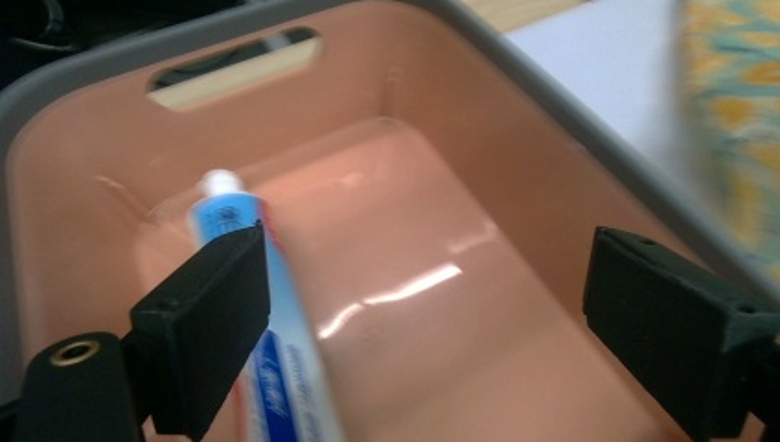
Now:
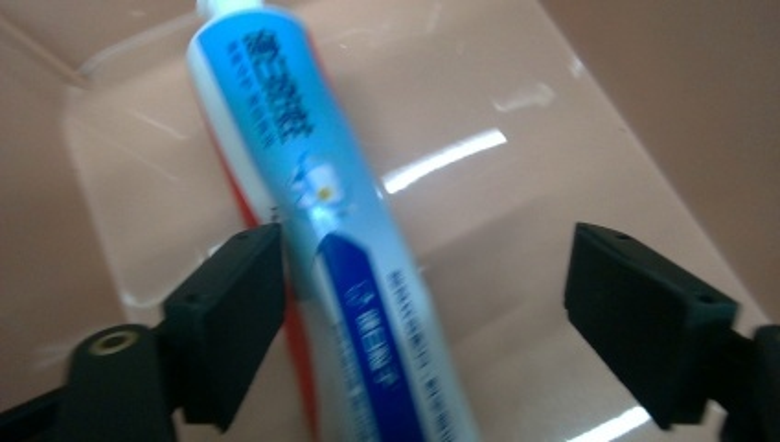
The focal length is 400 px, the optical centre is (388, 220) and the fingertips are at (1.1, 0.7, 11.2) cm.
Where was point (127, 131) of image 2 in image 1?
[177, 251]
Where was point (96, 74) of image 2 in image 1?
[160, 214]
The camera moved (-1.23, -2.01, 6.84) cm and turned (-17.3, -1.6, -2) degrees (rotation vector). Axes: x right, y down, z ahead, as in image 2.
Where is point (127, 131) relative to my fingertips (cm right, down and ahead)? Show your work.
In image 1: (177, 251)
Lens distortion: small
With the camera's turn undone = (177, 251) rotated by (17.3, 1.6, 2) degrees = (187, 122)
Disparity in x = 187 - 127 = 60 px
Pixels from centre = 187 - 388 = -201 px
Depth = (focal length * move right - pixels from centre * move ahead) / disparity = (400 * (-1.23) - (-201) * 6.84) / 60 = (-492 - (-1374.84)) / 60 = 882.84 / 60 = 14.7 cm
Right of the camera = (x - centre x) * depth / focal length = (127 - 388) * 14.7 / 400 = -9.6 cm
Down from the camera = (y - centre y) * depth / focal length = (131 - 220) * 14.7 / 400 = -3.3 cm
From the fingertips = (right, down, depth) - fingertips = (-9.6, -3.3, 14.7) - (1.1, 0.7, 11.2) = (-10.7, -4.0, 3.5) cm
Is that point where the fingertips would close? no
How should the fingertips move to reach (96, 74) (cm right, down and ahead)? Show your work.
In image 1: (160, 214)
Lens distortion: small
With the camera's turn undone = (160, 214) rotated by (17.3, 1.6, 2) degrees = (165, 82)
Disparity in x = 165 - 96 = 69 px
Pixels from centre = 165 - 388 = -223 px
Depth = (focal length * move right - pixels from centre * move ahead) / disparity = (400 * (-1.23) - (-223) * 6.84) / 69 = (-492 - (-1525.32)) / 69 = 1033.32 / 69 = 15.0 cm
Right of the camera ~ -11.1 cm
Down from the camera ~ -5.6 cm
From the fingertips = (right, down, depth) - fingertips = (-11.1, -5.6, 15.0) - (1.1, 0.7, 11.2) = (-12.2, -6.3, 3.8) cm
Is that point where the fingertips would close? no
